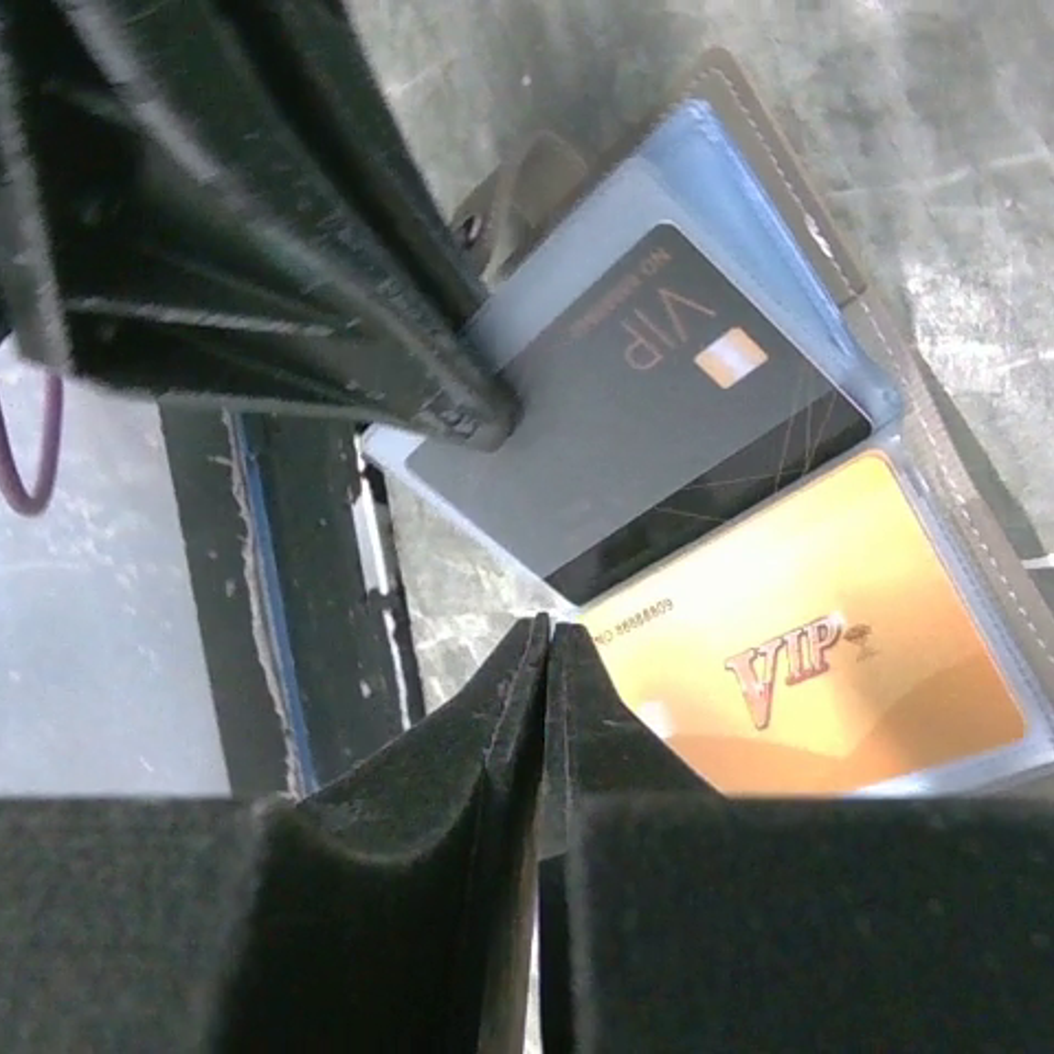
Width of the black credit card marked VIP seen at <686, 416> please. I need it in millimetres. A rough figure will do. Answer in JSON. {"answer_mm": 52}
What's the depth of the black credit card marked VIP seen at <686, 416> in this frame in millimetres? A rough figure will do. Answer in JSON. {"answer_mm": 179}
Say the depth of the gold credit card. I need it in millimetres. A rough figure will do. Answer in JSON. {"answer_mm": 182}
